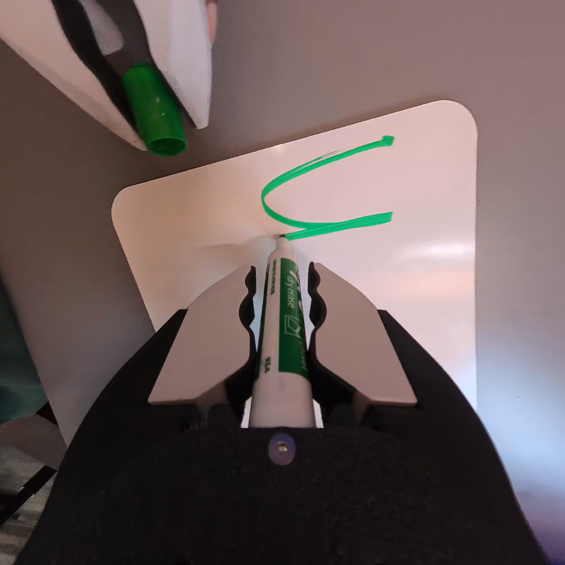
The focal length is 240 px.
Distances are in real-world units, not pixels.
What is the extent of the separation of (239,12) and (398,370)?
0.188 m

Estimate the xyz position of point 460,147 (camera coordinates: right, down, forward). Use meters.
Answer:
(0.098, -0.074, 0.131)

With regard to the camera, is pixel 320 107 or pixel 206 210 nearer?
pixel 320 107

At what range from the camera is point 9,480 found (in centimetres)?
146.3

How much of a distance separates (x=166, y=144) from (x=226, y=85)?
0.072 metres

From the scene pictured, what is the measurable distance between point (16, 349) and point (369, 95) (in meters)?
0.325

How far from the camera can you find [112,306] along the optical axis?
0.190m

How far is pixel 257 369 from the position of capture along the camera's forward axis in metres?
0.073

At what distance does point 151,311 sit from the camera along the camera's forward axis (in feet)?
0.609

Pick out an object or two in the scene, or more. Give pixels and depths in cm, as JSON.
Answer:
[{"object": "whiteboard", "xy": [189, 244], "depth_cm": 16.6}]

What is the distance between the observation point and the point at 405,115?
13.0 cm

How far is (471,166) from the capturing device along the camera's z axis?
0.133 metres

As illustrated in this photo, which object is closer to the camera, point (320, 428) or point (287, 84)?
point (320, 428)

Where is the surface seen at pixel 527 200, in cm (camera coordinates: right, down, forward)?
(13.9, -4.7, 13.5)

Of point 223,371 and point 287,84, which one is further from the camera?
point 287,84

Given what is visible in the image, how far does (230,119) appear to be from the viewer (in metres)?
0.142

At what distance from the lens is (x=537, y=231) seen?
139mm

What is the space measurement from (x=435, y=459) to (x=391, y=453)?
11 mm
